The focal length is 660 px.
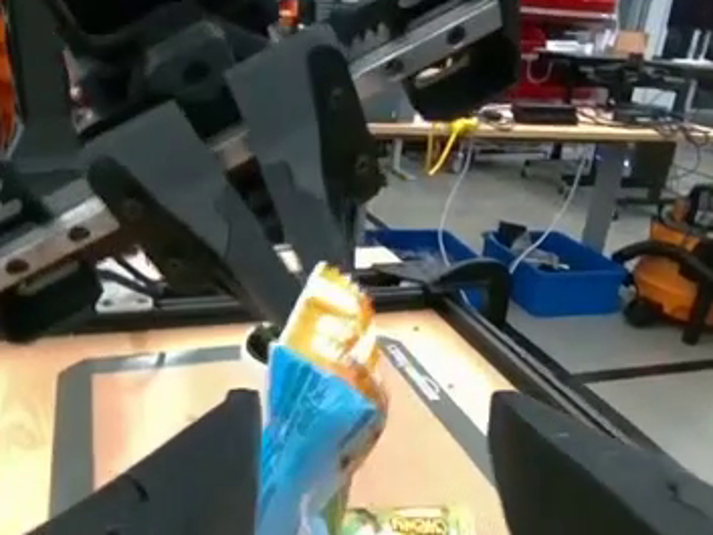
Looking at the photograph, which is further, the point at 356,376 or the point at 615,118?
the point at 615,118

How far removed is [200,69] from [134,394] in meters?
0.363

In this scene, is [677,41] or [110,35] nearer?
[110,35]

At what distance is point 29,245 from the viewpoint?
17.9 centimetres

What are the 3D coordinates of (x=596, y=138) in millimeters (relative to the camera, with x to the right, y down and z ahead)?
(915, -492, 2608)

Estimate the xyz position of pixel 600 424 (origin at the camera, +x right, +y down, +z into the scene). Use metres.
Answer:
(0.172, 0.112, 0.470)

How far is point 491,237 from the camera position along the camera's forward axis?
306.7cm

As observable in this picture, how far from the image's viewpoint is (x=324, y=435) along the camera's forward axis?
11.8cm

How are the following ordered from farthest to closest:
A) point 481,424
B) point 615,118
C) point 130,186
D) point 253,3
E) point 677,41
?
point 677,41 > point 615,118 > point 481,424 > point 253,3 > point 130,186

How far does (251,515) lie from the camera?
9.1 cm

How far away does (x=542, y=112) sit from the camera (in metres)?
2.734

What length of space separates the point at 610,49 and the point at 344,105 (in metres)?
4.586

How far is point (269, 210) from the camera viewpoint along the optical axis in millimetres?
175

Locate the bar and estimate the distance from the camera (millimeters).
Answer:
(308, 445), 119 millimeters

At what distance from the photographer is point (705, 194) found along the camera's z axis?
2625mm

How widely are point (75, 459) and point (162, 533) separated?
39.5 centimetres

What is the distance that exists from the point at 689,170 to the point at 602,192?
2094 millimetres

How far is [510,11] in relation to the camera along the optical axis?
19.5 cm
